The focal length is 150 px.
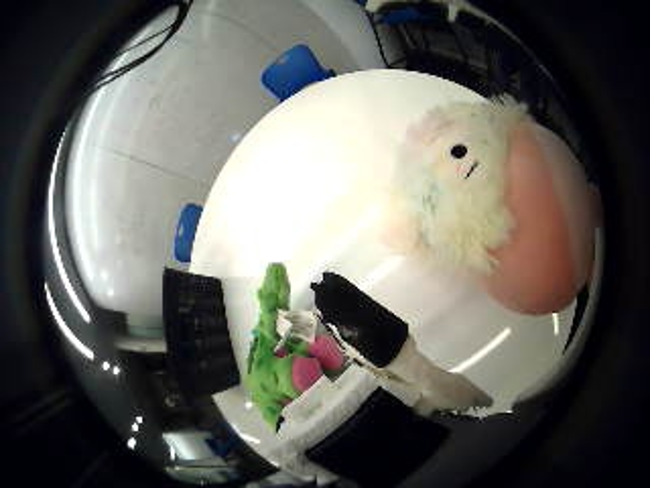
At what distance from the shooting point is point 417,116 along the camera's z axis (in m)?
0.128

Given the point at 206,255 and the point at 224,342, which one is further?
the point at 206,255

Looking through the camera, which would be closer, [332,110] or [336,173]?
[336,173]

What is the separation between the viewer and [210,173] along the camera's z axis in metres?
1.370

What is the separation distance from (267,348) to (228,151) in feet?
6.039

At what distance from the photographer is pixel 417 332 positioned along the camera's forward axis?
0.325ft

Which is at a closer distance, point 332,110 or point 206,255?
point 332,110

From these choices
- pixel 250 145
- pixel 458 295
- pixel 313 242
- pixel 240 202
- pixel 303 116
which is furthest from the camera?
pixel 250 145

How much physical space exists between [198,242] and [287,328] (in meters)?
0.698

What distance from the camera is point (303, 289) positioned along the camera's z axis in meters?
0.173

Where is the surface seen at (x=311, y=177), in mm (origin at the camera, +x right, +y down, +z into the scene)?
(-15, -88, 206)

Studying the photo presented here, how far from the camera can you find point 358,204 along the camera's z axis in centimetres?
15.5

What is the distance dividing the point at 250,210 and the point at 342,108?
0.255 m

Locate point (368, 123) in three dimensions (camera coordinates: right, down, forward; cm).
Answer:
(6.1, -15.6, 16.7)

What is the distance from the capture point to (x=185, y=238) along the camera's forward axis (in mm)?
872

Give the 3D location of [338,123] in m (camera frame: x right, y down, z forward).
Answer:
(0.024, -0.181, 0.199)

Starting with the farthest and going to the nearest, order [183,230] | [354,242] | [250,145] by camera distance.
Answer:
[183,230] > [250,145] > [354,242]

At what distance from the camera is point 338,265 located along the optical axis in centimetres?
15.4

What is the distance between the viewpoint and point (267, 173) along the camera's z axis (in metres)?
0.289

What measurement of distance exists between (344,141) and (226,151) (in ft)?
5.652

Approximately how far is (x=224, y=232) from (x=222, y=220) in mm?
57

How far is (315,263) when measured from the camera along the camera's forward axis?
17.2 centimetres

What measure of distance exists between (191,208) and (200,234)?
571mm
